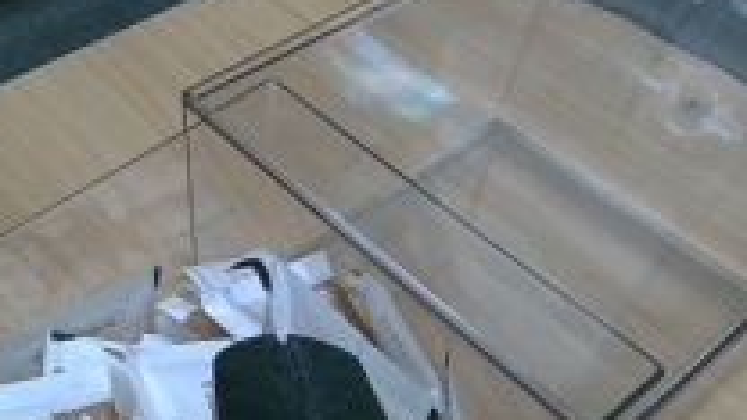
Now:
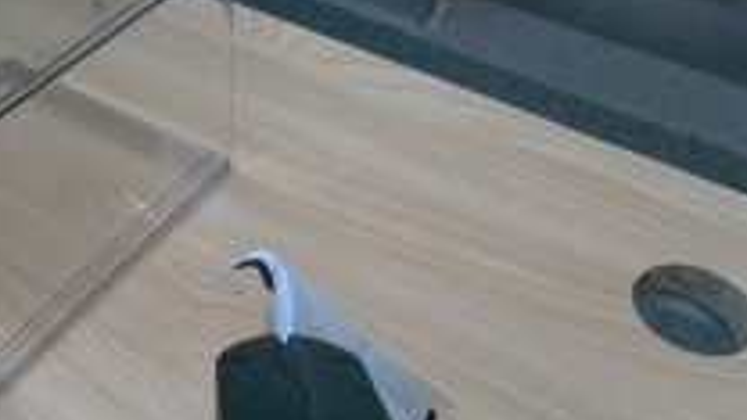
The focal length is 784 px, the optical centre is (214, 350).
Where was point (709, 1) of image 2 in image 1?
out of view
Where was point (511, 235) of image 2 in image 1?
out of view
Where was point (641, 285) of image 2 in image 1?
out of view
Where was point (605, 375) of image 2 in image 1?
out of view
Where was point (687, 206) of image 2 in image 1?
out of view
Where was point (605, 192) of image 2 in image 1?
out of view
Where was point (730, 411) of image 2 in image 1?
out of view
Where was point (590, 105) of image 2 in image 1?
out of view
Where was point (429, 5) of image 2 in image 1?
out of view
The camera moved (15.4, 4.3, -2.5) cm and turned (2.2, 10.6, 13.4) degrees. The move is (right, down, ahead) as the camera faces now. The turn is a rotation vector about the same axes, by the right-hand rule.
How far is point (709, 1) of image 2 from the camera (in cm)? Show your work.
Same point in image 1: out of view, so can't triangulate
Depth by eye ≈ 148.6 cm
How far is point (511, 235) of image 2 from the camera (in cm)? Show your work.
Same point in image 1: out of view, so can't triangulate
Depth by eye ≈ 34.9 cm
